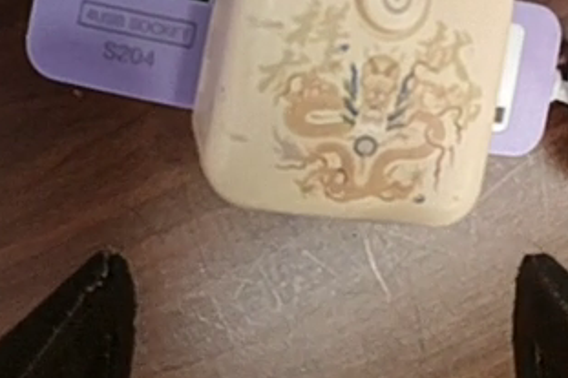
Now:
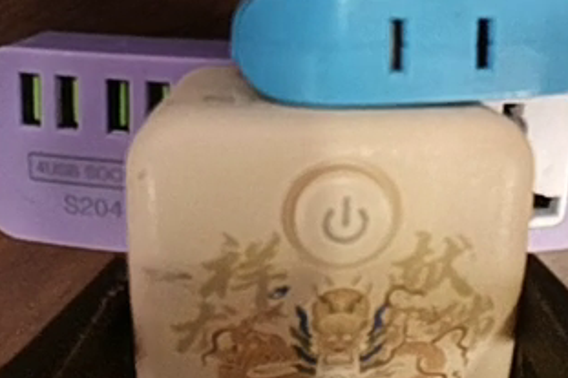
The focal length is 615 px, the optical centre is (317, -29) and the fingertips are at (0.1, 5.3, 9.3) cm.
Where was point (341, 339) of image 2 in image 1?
[377, 97]
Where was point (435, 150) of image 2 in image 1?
out of view
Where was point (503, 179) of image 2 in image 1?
out of view
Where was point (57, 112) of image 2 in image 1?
out of view
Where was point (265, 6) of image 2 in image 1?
out of view
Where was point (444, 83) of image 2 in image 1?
out of view
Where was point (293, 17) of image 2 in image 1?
out of view
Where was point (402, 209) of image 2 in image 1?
[432, 0]
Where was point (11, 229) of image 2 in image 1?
[48, 69]
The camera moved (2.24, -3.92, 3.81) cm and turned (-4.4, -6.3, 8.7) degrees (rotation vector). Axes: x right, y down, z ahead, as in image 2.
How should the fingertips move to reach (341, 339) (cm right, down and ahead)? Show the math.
Match in image 1: (377, 97)
Lens distortion: too large to triangulate
Depth ≈ 7.2 cm
Right of the camera ≈ 0.3 cm
Down from the camera ≈ 4.9 cm
From the fingertips = (right, down, depth) - fingertips = (0.3, 4.9, 7.2) - (0.1, 5.3, 9.3) = (0.2, -0.4, -2.1) cm
Would closing now pinch that exact spot? maybe
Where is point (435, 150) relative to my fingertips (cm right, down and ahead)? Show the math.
Match in image 1: out of view, so can't triangulate
Depth ≈ 7.5 cm
Right of the camera = (x - centre x) · depth / focal length = (435 - 317) · 7.5 / 615 = 1.4 cm
Down from the camera = (y - centre y) · depth / focal length = (150 - (-29)) · 7.5 / 615 = 2.2 cm
From the fingertips = (right, down, depth) - fingertips = (1.4, 2.2, 7.5) - (0.1, 5.3, 9.3) = (1.3, -3.1, -1.8) cm
Would closing now pinch that exact spot? no
